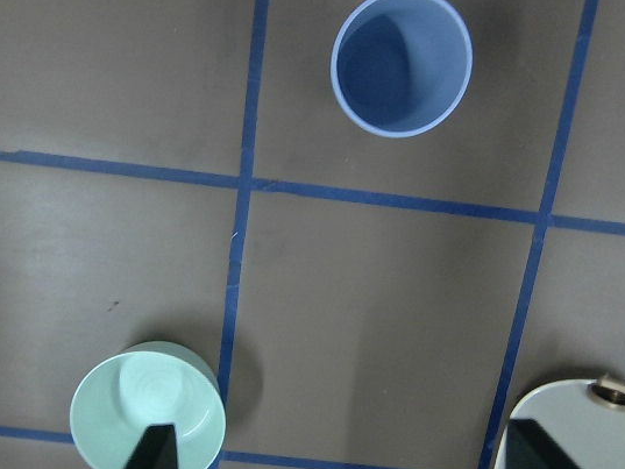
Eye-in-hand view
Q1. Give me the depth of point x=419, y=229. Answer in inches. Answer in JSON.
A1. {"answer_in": 17}

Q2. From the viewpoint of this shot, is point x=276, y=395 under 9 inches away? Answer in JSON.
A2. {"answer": false}

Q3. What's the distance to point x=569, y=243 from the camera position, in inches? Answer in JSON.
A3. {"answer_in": 17}

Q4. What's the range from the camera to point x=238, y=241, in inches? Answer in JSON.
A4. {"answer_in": 17}

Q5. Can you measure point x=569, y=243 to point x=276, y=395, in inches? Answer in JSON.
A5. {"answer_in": 11}

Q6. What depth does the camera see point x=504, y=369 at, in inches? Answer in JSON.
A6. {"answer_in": 18}

